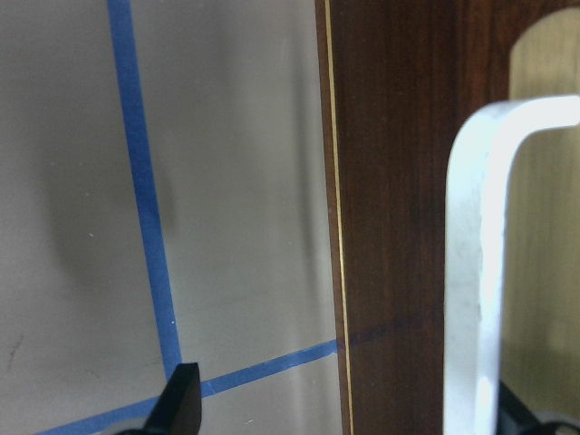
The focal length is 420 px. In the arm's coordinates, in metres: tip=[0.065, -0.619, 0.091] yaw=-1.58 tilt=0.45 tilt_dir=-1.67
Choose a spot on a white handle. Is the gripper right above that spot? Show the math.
White handle: pixel (472, 272)
Where the gripper would land: (245, 297)
Gap right in the picture: about 0.024 m
Gap up in the picture: about 0.046 m
Picture right, in the arm's axes = (cos(yaw), sin(yaw)) = (cos(-1.58), sin(-1.58)) = (-0.009, -1.000)
Picture up, in the arm's axes = (-sin(yaw), cos(yaw)) = (1.000, -0.009)
Move = gap right * picture right + gap up * picture up = 0.024 * (-0.009, -1.000) + 0.046 * (1.000, -0.009) = (0.046, -0.024) m
New position = tip + move = (0.065, -0.619) + (0.046, -0.024) = (0.111, -0.643) m
Length of the move = sqrt(0.046^2 + (-0.024)^2) = 0.052 m
Lined up (within 0.02 m)? 0.052 >= 0.02, so no
